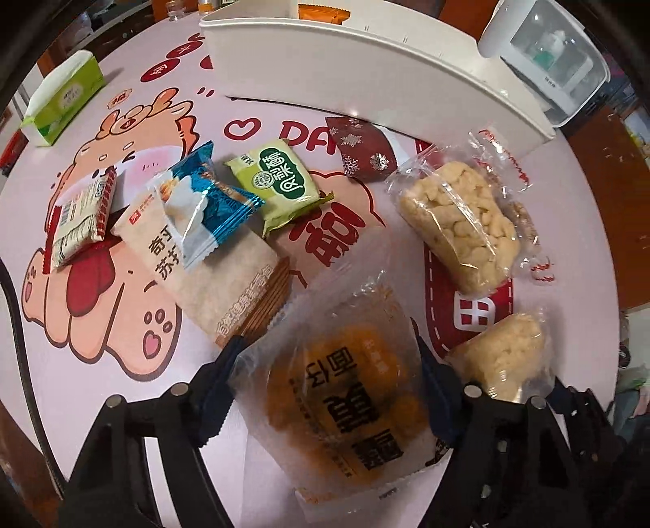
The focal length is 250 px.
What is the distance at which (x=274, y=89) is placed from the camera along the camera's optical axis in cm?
16.4

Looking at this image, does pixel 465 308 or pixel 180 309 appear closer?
pixel 180 309

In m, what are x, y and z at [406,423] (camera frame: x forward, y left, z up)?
(0.088, -0.035, -0.062)

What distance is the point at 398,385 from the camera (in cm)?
9.0

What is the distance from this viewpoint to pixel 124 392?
0.106m

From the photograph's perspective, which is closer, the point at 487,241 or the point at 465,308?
the point at 487,241

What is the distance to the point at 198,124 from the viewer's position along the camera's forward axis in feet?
0.542

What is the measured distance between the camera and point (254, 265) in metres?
0.126

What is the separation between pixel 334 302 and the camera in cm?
10.0

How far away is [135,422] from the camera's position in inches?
2.17

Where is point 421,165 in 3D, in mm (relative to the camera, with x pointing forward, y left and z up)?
(139, -62, 70)

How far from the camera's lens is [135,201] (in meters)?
0.127

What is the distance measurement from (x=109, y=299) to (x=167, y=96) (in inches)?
8.31

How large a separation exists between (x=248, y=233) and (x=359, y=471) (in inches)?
5.20

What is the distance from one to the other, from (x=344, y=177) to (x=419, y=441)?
16.6 centimetres

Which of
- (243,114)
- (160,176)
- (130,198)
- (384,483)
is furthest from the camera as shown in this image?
(243,114)

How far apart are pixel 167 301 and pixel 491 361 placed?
0.196 metres
